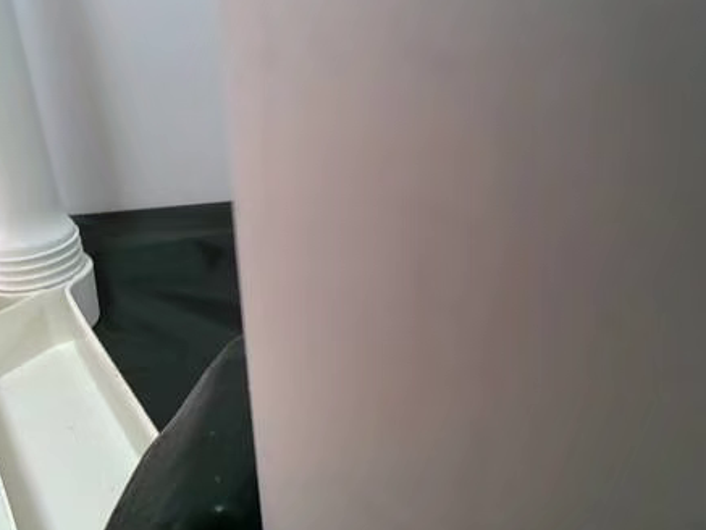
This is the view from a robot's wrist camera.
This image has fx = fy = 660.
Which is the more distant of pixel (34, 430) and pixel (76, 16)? Pixel (76, 16)
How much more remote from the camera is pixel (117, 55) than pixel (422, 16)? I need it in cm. 41.4 centimeters
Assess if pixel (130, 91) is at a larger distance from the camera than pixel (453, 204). Yes
